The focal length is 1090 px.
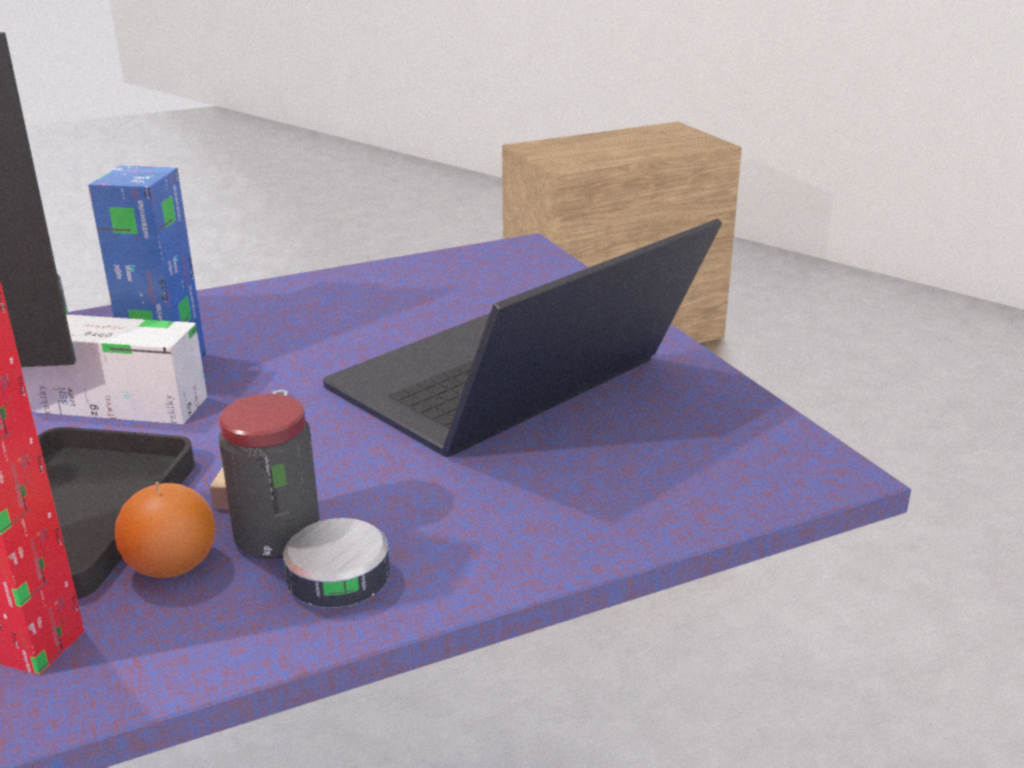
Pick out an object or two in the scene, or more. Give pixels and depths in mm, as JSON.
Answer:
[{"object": "box", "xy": [146, 245], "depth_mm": 1157}, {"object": "jar", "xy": [268, 472], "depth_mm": 888}]

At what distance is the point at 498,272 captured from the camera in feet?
4.977

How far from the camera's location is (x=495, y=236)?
3.609m

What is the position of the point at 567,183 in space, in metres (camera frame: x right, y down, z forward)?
(0.127, -0.458, 2.486)

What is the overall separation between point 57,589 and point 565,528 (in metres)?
0.419

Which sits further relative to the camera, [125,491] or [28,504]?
[125,491]

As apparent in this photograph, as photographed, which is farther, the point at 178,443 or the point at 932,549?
the point at 932,549

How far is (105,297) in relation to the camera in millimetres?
3173

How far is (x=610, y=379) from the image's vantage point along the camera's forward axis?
122.3 cm

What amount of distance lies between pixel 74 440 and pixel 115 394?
0.070 meters

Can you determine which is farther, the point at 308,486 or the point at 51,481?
the point at 51,481

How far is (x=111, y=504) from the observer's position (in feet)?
3.296

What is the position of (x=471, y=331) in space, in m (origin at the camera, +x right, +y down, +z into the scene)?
(-0.049, -0.063, 1.315)

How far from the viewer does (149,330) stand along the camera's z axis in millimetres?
1137

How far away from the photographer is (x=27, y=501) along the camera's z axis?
76.9 cm

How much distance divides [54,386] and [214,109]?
172.62 inches

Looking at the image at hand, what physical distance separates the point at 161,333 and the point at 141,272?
3.44 inches

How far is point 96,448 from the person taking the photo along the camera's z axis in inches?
42.98
